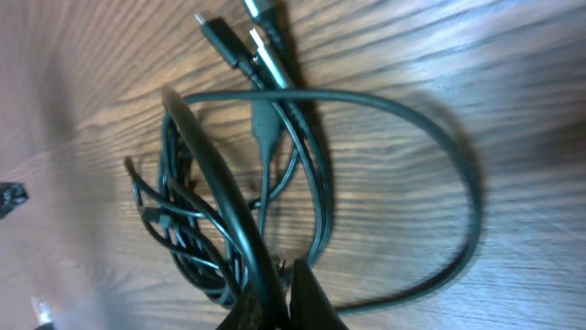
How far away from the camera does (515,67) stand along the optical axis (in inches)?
3.49

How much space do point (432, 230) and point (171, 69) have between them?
167 millimetres

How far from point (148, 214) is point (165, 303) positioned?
0.405ft

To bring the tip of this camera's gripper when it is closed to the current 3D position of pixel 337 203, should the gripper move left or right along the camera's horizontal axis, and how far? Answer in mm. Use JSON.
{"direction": "right", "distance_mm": 22}

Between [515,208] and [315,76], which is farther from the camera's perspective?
[315,76]

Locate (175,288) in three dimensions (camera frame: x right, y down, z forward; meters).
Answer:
(-0.103, 0.112, 0.265)

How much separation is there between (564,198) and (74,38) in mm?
320

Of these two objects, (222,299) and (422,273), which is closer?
(422,273)

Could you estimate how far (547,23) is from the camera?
0.082m

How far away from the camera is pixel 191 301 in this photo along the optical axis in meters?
0.255

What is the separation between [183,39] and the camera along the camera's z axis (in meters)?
0.167

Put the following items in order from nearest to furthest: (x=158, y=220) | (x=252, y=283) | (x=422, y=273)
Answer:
(x=252, y=283) → (x=422, y=273) → (x=158, y=220)

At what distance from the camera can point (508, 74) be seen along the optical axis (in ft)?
0.296

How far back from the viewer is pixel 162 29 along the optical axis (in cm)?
17.5

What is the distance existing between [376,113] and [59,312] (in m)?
0.777

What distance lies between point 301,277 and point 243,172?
10.2 cm

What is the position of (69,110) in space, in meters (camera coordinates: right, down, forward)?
(-0.216, -0.052, 0.288)

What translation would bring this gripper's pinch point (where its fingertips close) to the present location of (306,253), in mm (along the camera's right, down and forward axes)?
(9, 14, 65)

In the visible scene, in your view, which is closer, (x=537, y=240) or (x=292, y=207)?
(x=537, y=240)

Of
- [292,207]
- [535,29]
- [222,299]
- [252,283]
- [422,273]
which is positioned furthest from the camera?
[222,299]

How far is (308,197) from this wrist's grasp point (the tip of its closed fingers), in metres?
0.058

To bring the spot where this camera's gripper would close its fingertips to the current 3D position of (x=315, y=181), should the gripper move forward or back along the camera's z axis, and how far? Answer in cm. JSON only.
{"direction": "forward", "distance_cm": 4.0}

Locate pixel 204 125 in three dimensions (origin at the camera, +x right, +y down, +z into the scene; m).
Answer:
(-0.051, -0.023, 0.178)

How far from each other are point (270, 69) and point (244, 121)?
4.1 centimetres

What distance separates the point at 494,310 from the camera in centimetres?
11.3

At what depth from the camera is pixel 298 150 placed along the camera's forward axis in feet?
0.435

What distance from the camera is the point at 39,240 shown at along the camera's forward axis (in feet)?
1.722
